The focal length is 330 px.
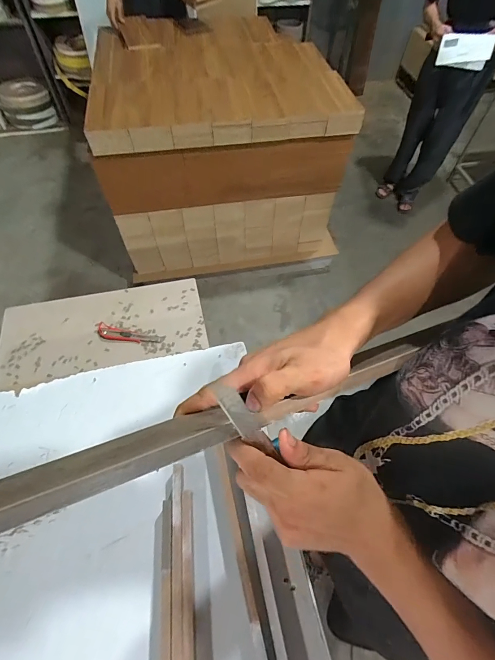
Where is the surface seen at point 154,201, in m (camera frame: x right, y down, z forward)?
(-0.396, -0.549, 1.430)

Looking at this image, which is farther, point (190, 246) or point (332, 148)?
point (190, 246)

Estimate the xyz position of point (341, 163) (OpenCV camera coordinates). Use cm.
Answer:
(42.3, -75.0, 150.6)

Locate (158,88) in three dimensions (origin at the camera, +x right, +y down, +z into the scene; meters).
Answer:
(-0.319, -0.865, 1.198)

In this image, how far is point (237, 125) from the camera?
3.937 ft

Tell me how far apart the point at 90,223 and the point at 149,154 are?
3.755 ft

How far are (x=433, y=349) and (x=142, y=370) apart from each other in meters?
0.650

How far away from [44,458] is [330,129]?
1413 millimetres

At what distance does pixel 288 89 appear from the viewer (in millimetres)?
1286

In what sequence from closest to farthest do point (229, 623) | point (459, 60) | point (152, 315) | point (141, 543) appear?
point (229, 623) < point (141, 543) < point (152, 315) < point (459, 60)

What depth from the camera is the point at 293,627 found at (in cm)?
55.6

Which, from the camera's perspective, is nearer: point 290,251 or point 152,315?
point 152,315

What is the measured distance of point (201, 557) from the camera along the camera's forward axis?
60.6 centimetres

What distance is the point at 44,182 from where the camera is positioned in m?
2.004

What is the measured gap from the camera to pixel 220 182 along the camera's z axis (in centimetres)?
140.7

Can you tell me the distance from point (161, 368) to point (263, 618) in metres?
0.505

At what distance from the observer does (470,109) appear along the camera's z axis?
2.062 meters

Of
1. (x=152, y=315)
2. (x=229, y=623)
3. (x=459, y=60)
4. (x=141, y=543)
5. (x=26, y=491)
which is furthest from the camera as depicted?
(x=459, y=60)

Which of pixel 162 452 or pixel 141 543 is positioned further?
pixel 141 543

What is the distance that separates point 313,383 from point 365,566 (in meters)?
0.179

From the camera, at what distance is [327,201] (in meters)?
1.695

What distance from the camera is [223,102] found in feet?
4.149

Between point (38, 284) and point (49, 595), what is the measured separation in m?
1.611
